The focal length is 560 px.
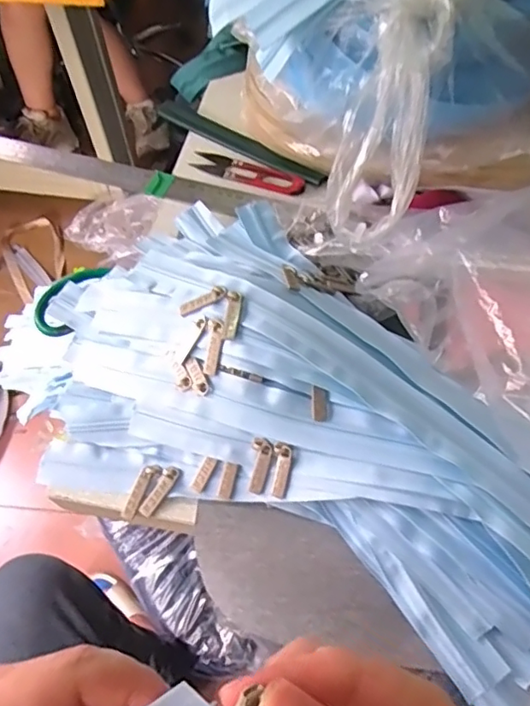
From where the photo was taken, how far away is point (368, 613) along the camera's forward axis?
36.7cm

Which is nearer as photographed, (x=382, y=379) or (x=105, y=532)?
(x=382, y=379)

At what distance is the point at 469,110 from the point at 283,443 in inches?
10.70

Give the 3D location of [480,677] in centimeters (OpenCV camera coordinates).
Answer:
(12.5, 18.8, 32.4)

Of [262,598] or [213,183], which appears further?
[213,183]

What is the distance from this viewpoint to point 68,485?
40.4 centimetres

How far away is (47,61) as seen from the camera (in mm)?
1320

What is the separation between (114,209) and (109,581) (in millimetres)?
771

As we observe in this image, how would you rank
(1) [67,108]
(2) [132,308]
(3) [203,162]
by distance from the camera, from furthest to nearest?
(1) [67,108], (3) [203,162], (2) [132,308]

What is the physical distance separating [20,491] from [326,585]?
3.197 feet

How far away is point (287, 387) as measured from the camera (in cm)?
37.8

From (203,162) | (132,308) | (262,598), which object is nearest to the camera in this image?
(262,598)

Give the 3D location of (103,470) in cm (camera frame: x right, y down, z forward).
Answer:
(-11.8, 8.5, 40.6)

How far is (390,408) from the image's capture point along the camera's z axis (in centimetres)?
36.1

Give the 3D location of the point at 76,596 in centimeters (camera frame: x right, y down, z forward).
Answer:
(-21.0, 27.0, 62.1)

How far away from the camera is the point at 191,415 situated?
1.282 ft

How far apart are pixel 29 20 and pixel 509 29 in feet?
3.95

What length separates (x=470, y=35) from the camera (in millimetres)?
370

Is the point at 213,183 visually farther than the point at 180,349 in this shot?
Yes

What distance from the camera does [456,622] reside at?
0.34 meters

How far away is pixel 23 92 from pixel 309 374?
1.35 metres

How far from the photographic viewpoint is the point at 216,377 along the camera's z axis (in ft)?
1.27

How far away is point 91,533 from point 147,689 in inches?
36.24
